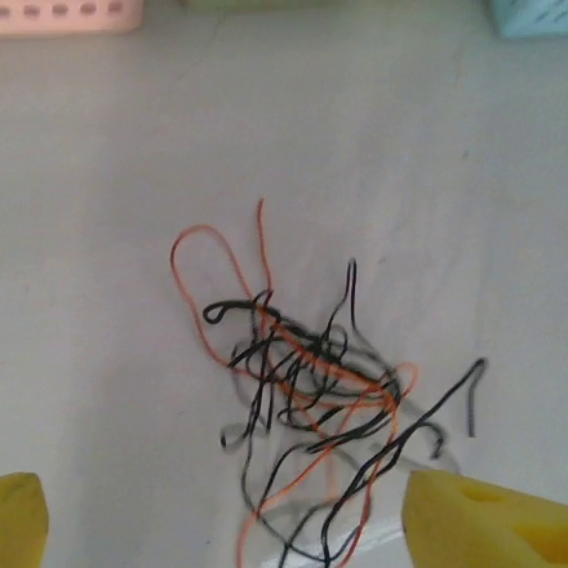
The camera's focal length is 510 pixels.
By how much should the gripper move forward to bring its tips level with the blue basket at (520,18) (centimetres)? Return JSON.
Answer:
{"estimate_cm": 29.8}
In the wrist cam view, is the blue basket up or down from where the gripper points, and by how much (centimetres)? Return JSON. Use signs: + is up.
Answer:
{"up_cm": 10.0}
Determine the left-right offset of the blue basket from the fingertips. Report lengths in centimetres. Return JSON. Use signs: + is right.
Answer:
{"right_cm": 18.9}
